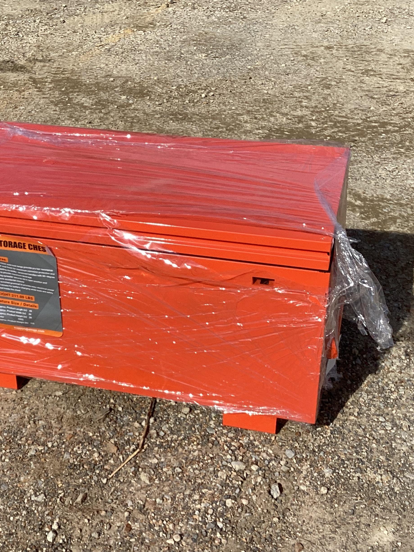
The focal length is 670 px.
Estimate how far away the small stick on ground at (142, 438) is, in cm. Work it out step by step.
Opposite edges: (155, 397), (109, 479)
Actual size ≈ 36.0 cm
Apparent size = √((155 - 109)² + (479 - 397)²) = 94 px
Distance from the camera = focal length × actual size / apparent size = 670 × 36.0 / 94 = 256.6 cm
